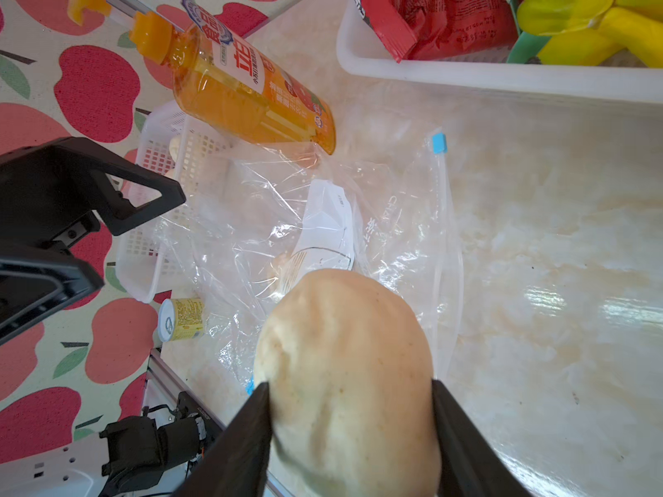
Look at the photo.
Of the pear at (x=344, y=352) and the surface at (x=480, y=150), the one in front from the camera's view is the pear at (x=344, y=352).
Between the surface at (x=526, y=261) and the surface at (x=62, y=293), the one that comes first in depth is the surface at (x=62, y=293).
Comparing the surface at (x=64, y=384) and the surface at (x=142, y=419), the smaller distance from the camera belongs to the surface at (x=142, y=419).
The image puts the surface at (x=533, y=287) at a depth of 9 in.
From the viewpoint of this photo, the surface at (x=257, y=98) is 12 in away.
